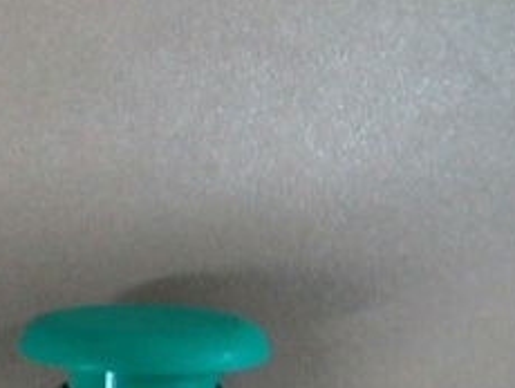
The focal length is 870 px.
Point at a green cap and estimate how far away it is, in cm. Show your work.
Location: (135, 357)
Edges: (20, 354), (255, 365)
Apparent size = √((255 − 20)² + (365 − 354)²) = 235 px
Physical size ≈ 3.8 cm
Distance from the camera = focal length × physical size ÷ apparent size = 870 × 3.8 ÷ 235 = 14.1 cm
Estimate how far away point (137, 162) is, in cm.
15.6
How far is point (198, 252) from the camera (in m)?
0.158
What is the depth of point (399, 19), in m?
0.153
